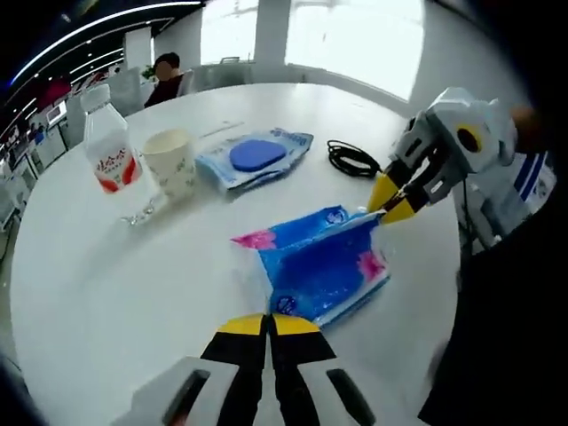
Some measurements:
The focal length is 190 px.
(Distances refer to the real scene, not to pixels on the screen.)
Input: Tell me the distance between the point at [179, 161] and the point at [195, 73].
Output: The straight-line distance between the point at [179, 161] and the point at [195, 73] is 1.542 m.
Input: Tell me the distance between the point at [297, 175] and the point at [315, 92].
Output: The straight-line distance between the point at [297, 175] and the point at [315, 92] is 0.842 m.
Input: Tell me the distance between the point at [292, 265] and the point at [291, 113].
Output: The straight-line distance between the point at [292, 265] and the point at [291, 113] is 0.530 m.
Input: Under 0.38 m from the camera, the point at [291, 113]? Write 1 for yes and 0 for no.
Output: 0
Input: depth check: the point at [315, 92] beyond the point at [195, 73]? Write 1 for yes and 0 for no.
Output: 0
